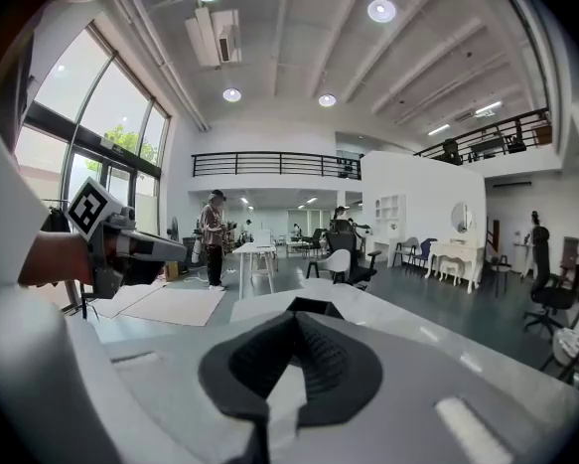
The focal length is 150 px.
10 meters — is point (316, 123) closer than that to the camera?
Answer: Yep.
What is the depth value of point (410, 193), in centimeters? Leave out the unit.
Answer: 316.4
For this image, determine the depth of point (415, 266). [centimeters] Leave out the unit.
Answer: 306.9
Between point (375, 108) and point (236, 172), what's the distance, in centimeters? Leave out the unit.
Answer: 644.3
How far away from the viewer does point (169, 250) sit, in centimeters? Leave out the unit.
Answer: 18.9
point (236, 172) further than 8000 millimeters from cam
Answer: Nope.
